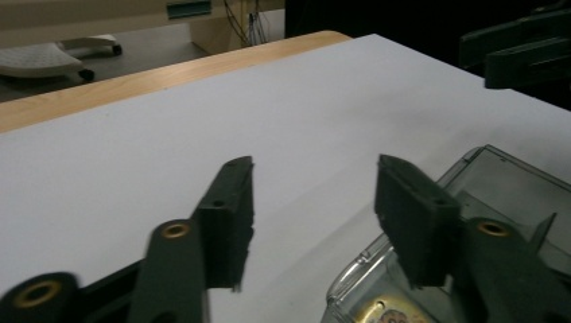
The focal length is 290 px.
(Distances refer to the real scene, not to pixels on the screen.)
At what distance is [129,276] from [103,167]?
0.667ft

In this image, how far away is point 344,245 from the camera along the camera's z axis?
0.655ft

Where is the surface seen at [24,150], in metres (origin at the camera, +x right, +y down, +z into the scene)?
(-0.216, -0.010, 0.239)

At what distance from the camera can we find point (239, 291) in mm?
170

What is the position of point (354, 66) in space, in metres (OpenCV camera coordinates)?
(0.100, -0.139, 0.425)

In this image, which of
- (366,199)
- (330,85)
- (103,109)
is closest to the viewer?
(366,199)

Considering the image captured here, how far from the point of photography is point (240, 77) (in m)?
0.37

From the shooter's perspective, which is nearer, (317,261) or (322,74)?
(317,261)

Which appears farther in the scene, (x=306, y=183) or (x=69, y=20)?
(x=69, y=20)

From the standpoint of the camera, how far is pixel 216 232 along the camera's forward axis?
73 millimetres

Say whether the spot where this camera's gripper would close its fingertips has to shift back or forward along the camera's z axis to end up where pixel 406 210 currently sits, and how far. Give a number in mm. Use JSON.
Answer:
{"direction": "back", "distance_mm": 32}

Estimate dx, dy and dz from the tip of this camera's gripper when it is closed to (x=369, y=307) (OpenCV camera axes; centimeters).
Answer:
(3.8, 7.5, 5.0)

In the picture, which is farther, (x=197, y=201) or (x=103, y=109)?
(x=103, y=109)

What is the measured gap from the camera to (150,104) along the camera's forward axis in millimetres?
305

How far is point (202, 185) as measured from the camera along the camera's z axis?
22.9 centimetres

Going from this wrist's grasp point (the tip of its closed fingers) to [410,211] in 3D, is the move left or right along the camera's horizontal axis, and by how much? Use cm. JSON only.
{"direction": "right", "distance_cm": 2.4}

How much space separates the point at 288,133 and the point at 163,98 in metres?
0.14

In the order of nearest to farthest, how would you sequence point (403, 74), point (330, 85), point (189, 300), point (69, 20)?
point (189, 300) → point (330, 85) → point (403, 74) → point (69, 20)

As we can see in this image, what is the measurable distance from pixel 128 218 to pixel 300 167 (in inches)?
5.40

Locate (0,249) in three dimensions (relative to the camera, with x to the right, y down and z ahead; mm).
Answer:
(-172, 53, 176)

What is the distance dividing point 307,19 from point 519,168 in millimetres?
1196

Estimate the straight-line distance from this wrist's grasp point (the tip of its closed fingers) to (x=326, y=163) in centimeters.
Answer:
15.1

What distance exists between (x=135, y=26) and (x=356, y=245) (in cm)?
135.9

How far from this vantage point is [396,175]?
3.47 inches

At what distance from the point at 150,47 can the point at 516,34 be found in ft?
6.35

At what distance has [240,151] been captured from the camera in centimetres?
26.3

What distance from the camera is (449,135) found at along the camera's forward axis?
0.31 meters
